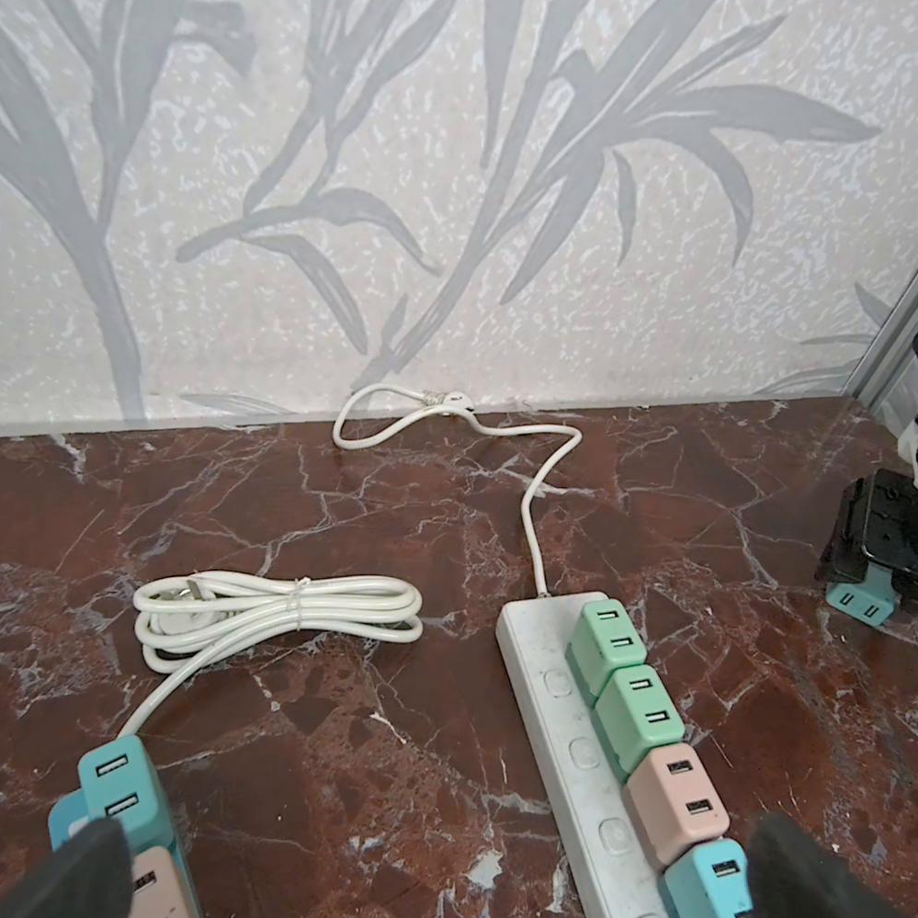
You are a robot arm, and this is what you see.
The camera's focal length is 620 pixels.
If air were blown at the cube-shaped teal plug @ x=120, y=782 from the photo's middle outward, which way would the cube-shaped teal plug be pushed, right or left? -> left
Because of the cube-shaped teal plug, which side of the frame is the safe lane, left or right? -> right
